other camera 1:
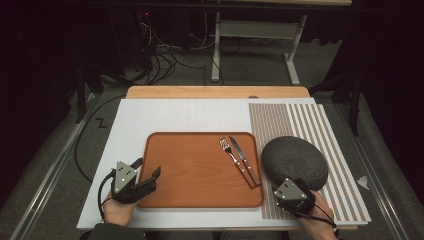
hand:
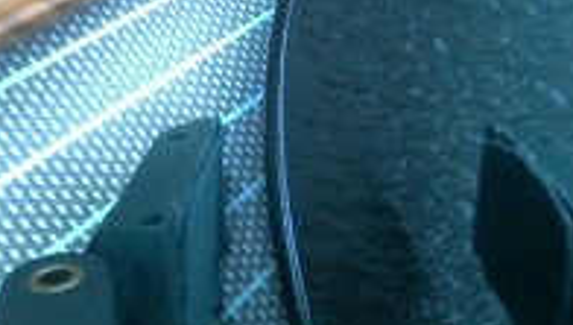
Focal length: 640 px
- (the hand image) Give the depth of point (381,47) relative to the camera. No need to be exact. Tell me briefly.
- It's 12 centimeters away.
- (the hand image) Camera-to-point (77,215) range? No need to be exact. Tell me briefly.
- Point (77,215) sits about 10 centimeters away.
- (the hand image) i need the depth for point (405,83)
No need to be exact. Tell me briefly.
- I'd say 12 centimeters.
